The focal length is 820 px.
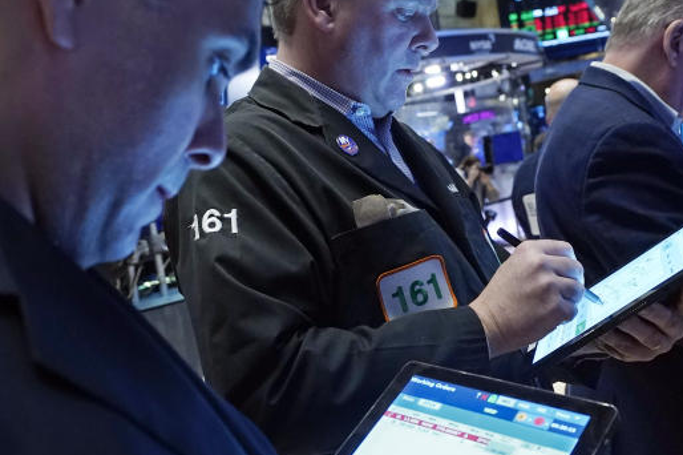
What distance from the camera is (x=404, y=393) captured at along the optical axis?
1.04 metres

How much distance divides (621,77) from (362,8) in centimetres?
81

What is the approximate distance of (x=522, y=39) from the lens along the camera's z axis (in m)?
12.2

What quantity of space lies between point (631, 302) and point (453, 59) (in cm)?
973

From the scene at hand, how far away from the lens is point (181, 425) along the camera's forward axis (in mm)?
555

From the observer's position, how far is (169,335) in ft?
12.6

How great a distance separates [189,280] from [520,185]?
259 cm

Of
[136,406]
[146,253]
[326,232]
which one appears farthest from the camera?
[146,253]

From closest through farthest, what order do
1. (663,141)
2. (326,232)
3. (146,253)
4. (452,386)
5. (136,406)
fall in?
(136,406), (452,386), (326,232), (663,141), (146,253)

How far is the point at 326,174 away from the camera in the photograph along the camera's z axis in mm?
1336

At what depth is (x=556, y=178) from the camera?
1879mm

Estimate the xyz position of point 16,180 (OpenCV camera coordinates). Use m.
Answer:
(-0.23, -0.03, 0.59)

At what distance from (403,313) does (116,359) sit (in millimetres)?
783

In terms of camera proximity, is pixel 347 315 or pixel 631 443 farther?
pixel 631 443

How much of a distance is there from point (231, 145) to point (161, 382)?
2.54 feet

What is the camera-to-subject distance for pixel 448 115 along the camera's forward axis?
13.5 m

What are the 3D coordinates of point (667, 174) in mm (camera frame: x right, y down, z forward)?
(699, -112, 1737)

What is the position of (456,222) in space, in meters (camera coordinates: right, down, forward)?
(0.20, -0.01, 1.45)

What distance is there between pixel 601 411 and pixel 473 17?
14.1m

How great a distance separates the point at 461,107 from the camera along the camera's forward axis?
44.1 ft

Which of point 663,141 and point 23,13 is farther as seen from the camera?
point 663,141

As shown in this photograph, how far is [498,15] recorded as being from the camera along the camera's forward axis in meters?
14.2

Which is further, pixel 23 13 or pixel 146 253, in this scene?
pixel 146 253
